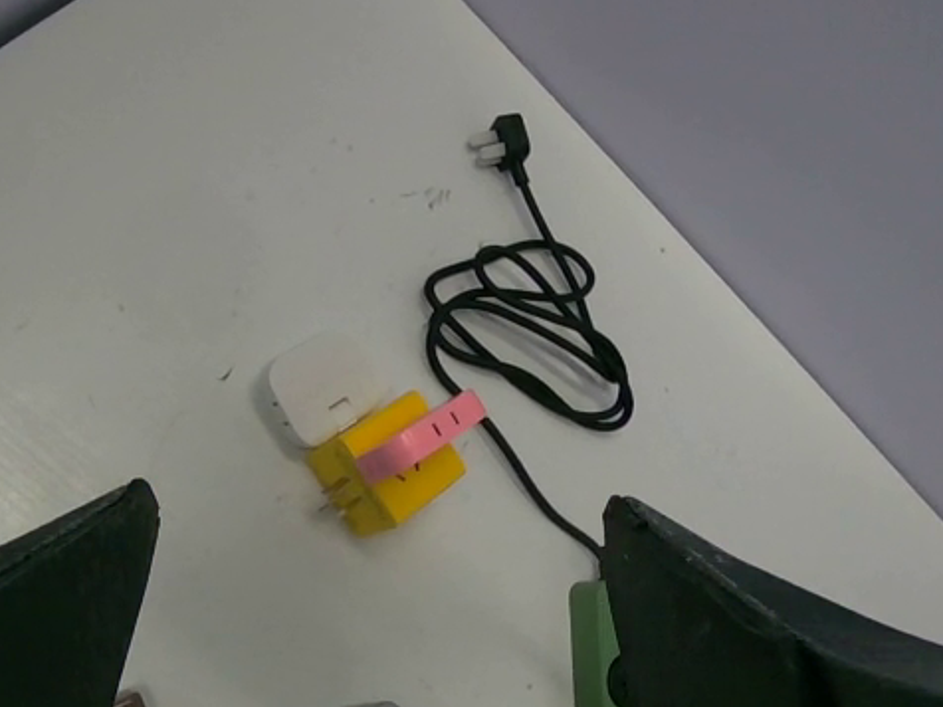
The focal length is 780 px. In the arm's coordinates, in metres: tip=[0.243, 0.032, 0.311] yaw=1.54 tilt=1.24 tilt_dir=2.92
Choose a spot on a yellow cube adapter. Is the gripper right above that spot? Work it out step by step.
Yellow cube adapter: pixel (379, 505)
Spot straight below the gripper: (113, 602)
Offset right in the image ≈ 0.124 m
Offset up in the image ≈ 0.056 m
Image right, in the arm's axes = (cos(yaw), sin(yaw)) = (cos(1.54), sin(1.54)) = (0.031, 1.000)
Image up, in the arm's axes = (-sin(yaw), cos(yaw)) = (-1.000, 0.031)
Move = offset right × image right + offset up × image up = 0.124 × (0.031, 1.000) + 0.056 × (-1.000, 0.031) = (-0.052, 0.126) m
Goal = tip + move = (0.243, 0.032) + (-0.052, 0.126) = (0.191, 0.158) m
Distance to move = √((-0.052)² + 0.126²) = 0.136 m
Lined up (within 0.02 m)? 0.136 ≥ 0.02, so no
